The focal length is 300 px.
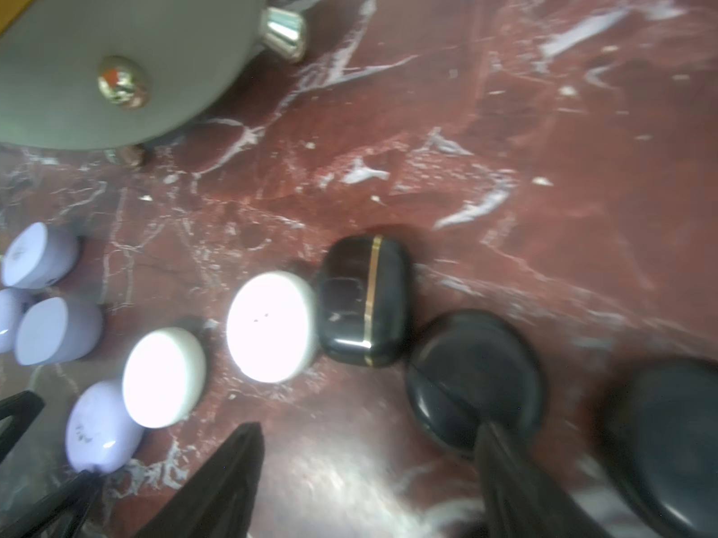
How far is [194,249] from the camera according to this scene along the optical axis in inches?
8.00

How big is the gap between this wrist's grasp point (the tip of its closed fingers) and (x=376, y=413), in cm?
4.1

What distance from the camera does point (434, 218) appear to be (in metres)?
0.141

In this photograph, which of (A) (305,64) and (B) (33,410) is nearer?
(A) (305,64)

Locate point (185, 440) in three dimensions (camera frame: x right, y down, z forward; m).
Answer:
(-0.099, 0.091, 0.176)

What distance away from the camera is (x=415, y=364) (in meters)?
0.115

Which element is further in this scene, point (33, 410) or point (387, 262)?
point (33, 410)

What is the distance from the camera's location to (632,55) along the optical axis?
0.396 ft

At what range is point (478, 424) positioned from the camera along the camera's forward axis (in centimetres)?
10.1

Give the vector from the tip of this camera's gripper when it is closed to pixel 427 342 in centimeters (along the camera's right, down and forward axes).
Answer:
(2.3, -2.3, 1.9)

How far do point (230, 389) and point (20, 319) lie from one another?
0.715 ft

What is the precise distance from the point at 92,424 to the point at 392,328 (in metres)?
0.187

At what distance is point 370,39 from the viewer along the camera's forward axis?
0.178 meters

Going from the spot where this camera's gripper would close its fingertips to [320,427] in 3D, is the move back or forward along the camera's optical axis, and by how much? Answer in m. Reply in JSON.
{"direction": "forward", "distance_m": 0.049}

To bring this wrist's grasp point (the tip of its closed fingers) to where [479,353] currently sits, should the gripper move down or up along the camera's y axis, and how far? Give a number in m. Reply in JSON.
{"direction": "up", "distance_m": 0.022}

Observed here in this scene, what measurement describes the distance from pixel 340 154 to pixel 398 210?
5.0 cm

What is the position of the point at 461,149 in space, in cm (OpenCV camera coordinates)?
(4.9, -5.3, 14.2)

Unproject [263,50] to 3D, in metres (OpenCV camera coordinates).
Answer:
(-0.067, -0.145, 0.215)

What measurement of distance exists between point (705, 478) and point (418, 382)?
0.258ft

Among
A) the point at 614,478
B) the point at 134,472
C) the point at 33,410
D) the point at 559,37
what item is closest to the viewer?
the point at 614,478

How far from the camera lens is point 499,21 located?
147 millimetres

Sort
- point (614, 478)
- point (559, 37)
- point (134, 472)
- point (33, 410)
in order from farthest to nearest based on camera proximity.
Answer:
point (33, 410) > point (134, 472) > point (559, 37) > point (614, 478)

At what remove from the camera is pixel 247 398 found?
16.5 centimetres

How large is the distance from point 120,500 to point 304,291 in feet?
0.564

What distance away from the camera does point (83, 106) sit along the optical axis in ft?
0.577

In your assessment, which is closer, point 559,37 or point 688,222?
point 688,222

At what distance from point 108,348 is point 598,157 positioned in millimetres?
306
